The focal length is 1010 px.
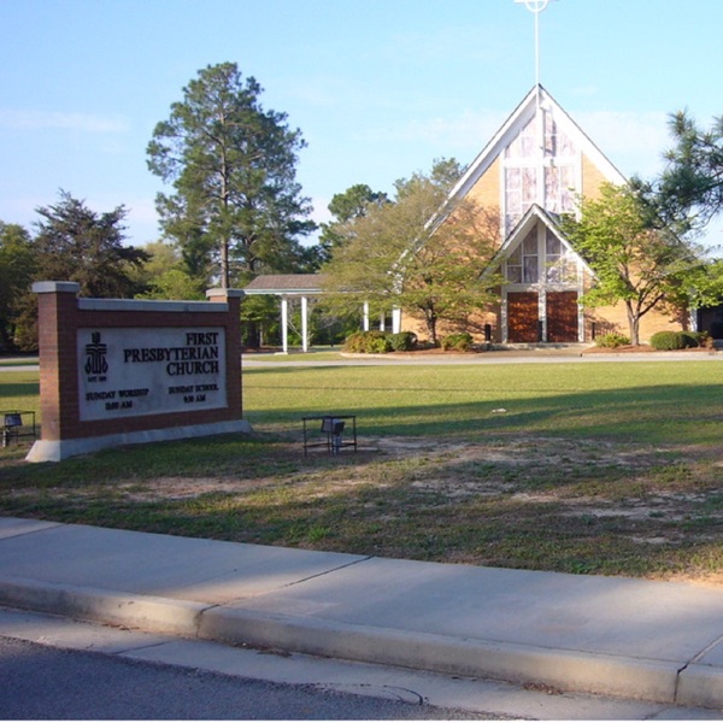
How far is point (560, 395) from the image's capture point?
22312 millimetres

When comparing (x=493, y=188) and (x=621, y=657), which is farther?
(x=493, y=188)

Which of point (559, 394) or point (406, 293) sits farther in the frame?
point (406, 293)

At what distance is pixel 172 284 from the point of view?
68500 millimetres

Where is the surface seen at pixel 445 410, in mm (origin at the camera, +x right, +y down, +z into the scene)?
(1641, 956, 19828)

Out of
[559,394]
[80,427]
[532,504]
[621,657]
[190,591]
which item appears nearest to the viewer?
[621,657]

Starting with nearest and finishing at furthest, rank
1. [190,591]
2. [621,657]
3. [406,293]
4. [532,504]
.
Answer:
[621,657], [190,591], [532,504], [406,293]

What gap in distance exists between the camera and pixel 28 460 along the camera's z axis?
1395 centimetres

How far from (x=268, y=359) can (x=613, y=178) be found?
19.3m

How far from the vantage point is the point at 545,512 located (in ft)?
31.4

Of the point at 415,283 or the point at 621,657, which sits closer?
the point at 621,657

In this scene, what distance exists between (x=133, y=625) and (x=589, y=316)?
46379 mm

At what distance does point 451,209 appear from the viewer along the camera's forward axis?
167ft

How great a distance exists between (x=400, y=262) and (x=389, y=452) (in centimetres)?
3644

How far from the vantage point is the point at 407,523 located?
9367 millimetres

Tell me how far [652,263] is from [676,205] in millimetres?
36566

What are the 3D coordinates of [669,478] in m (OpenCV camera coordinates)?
(3.35, 1.28, 11.02)

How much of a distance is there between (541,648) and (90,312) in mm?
10313

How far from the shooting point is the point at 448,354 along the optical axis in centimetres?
4669

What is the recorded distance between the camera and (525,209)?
5219cm

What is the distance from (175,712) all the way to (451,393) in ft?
62.4

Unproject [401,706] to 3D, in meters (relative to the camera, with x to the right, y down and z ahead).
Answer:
(0.21, 1.83, 5.37)

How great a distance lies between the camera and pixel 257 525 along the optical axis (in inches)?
376
